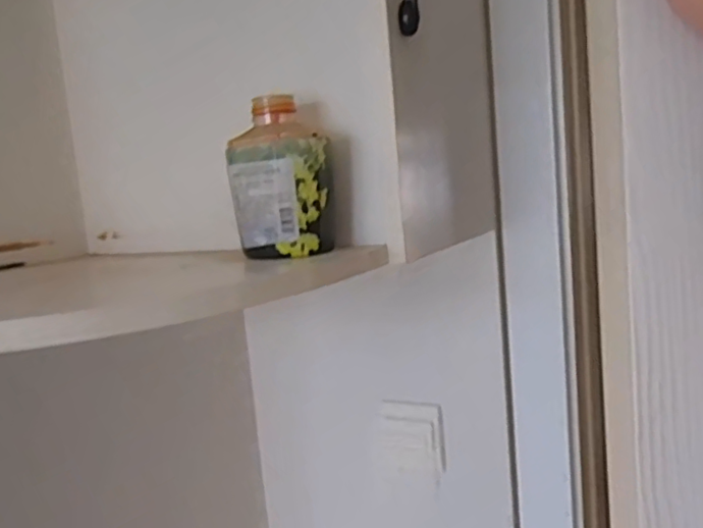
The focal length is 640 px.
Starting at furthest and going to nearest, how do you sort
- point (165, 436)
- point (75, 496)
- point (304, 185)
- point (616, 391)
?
point (165, 436) > point (75, 496) > point (304, 185) > point (616, 391)

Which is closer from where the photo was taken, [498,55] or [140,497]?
[498,55]

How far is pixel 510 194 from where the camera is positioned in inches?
29.49

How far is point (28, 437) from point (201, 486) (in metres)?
0.336

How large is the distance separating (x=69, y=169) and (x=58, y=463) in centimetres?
50.9

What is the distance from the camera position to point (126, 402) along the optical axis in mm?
1079

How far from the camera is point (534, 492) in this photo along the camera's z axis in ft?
2.580

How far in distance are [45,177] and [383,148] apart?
1.208ft

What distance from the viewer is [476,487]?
80.3 cm

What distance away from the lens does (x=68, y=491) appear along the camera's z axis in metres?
0.962

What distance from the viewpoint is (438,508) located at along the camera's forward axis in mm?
823

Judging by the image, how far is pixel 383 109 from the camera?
1.698 feet

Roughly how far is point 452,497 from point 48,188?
0.602 metres

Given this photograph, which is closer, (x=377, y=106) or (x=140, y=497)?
(x=377, y=106)

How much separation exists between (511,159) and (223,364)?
2.330 ft

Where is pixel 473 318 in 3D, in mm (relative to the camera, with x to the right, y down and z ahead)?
(149, 67, 777)

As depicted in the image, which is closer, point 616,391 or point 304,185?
point 616,391

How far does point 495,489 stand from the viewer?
2.620ft

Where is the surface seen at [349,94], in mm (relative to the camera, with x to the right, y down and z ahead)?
(-1, -146, 546)

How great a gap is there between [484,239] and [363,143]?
10.91 inches

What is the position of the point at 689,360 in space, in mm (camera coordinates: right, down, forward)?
(221, 63, 416)

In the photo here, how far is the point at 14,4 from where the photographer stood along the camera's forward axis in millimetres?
626

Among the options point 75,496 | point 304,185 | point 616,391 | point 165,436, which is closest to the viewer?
point 616,391
